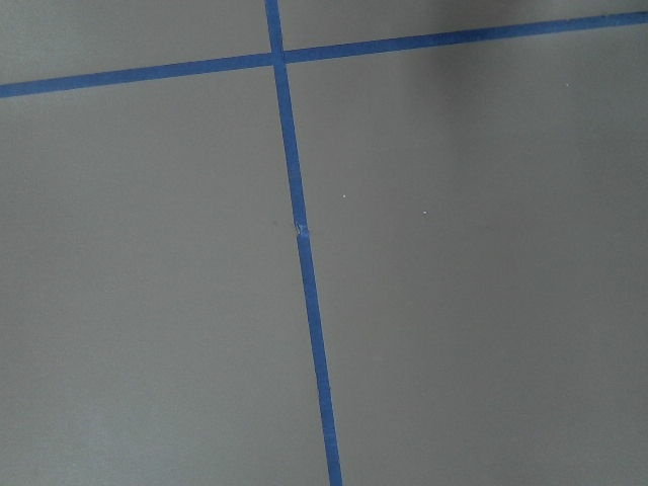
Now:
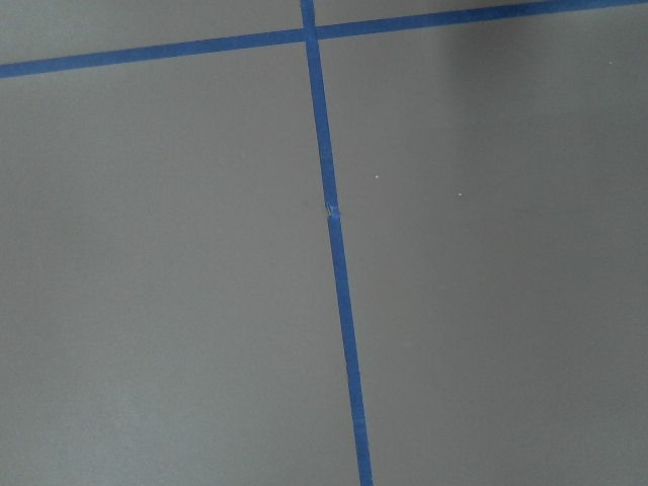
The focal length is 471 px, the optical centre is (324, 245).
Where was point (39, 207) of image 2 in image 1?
[11, 228]
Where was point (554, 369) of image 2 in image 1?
[519, 381]
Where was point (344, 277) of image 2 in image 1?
[314, 294]
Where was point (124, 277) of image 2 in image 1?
[95, 297]
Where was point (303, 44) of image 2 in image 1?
[271, 67]
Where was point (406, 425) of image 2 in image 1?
[376, 439]
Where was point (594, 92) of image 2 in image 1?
[553, 113]
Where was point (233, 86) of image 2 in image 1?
[203, 109]
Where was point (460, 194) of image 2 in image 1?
[425, 212]
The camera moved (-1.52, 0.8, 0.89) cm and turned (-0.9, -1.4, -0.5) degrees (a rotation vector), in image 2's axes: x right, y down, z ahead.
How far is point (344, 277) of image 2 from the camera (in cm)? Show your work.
In image 1: (314, 294)
Lens distortion: small
With the camera's turn undone = (314, 294) rotated by (0.9, 1.4, 0.5) degrees = (325, 286)
Parallax in x = 325 - 344 = -19 px
Pixels from centre = 325 - 324 = 1 px
Depth = (focal length * move right - pixels from centre * move ahead) / parallax = (471 * (-1.52) - 1 * 0.89) / (-19) = (-715.92 - 0.89) / (-19) = -716.81 / (-19) = 37.7 cm
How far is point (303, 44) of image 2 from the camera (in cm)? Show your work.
In image 1: (271, 67)
Lens distortion: small
With the camera's turn undone = (271, 67) rotated by (0.9, 1.4, 0.5) degrees = (284, 59)
Parallax in x = 284 - 303 = -19 px
Pixels from centre = 284 - 324 = -40 px
Depth = (focal length * move right - pixels from centre * move ahead) / parallax = (471 * (-1.52) - (-40) * 0.89) / (-19) = (-715.92 - (-35.6)) / (-19) = -680.32 / (-19) = 35.8 cm
